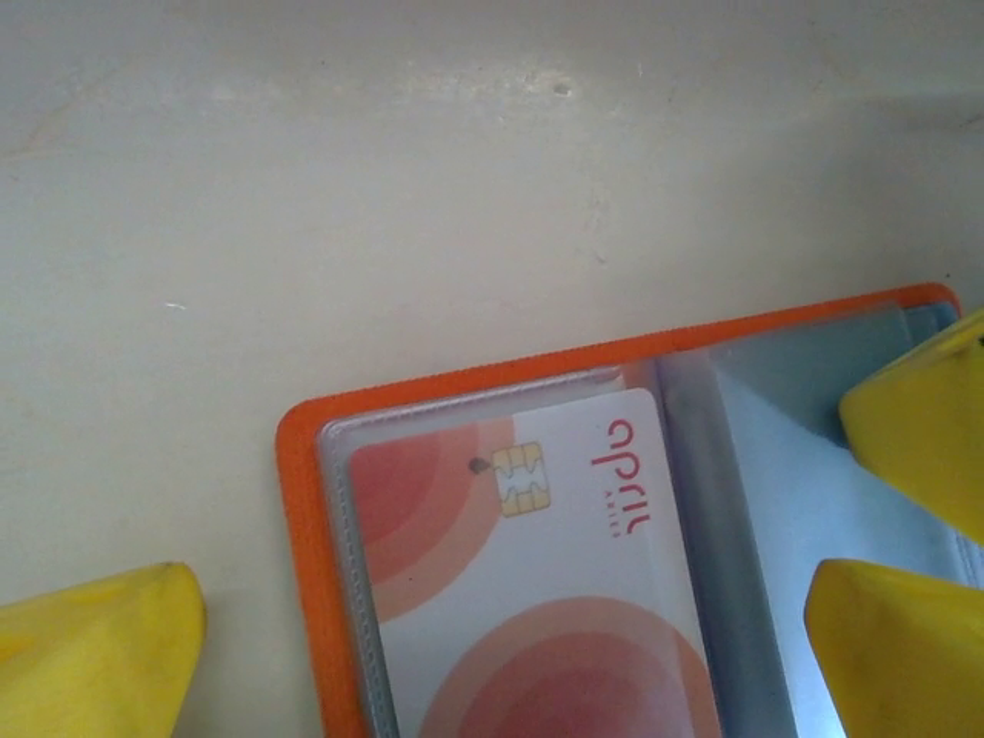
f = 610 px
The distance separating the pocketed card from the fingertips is 1.4 cm.
